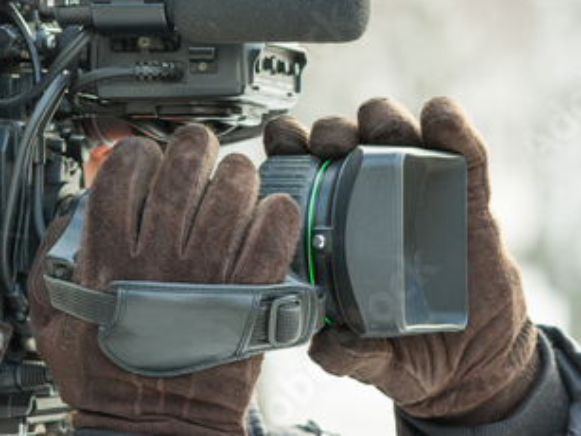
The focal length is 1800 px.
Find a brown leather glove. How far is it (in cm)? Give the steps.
Pixel: (492, 277)
Edge pixels: (371, 99), (481, 421)
Size in pixels = sqrt((481 - 371)^2 + (421 - 99)^2) = 340 px
Real size ≈ 18.6 cm
Depth = focal length * real size / size in pixels = 1800 * 18.6 / 340 = 98.5 cm
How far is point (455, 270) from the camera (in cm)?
95.3
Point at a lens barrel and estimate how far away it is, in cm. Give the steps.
Pixel: (381, 236)
Edge pixels: (311, 156), (458, 328)
Size in pixels = sqrt((458 - 311)^2 + (328 - 156)^2) = 226 px
Real size ≈ 11.5 cm
Depth = focal length * real size / size in pixels = 1800 * 11.5 / 226 = 91.6 cm
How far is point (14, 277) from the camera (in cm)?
92.5
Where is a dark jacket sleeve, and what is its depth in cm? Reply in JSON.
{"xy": [545, 402], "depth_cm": 103.8}
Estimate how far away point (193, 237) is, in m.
0.860
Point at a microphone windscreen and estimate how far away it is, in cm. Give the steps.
Pixel: (269, 4)
Edge pixels: (167, 2), (369, 4)
Size in pixels = sqrt((369 - 167)^2 + (4 - 2)^2) = 202 px
Real size ≈ 9.8 cm
Depth = focal length * real size / size in pixels = 1800 * 9.8 / 202 = 87.3 cm
